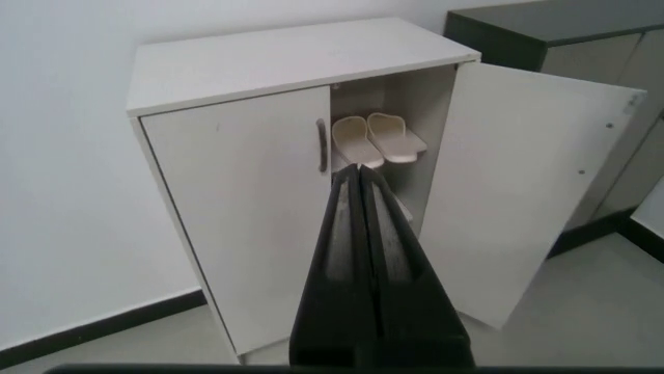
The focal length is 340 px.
Looking at pixel column 58, row 32 and pixel column 49, row 248, what sits nearer the lens is pixel column 58, row 32.
Looking at pixel column 584, row 76 and pixel column 278, row 180, the camera sits closer to pixel column 278, row 180.
The z-distance from the camera to pixel column 421, row 177 is 761 mm.
Going straight from pixel column 49, row 208 to pixel column 421, row 177 covers 796 mm.
The estimated depth of pixel column 243, row 197 from the camera is 514 mm.
In camera coordinates, pixel column 49, row 208 has a depth of 710 mm.
The direct distance between pixel column 584, row 76 and pixel column 278, row 180 works out to 617 mm.
A string stretched from pixel column 49, row 248 to pixel column 58, row 32 would measure 485 mm.
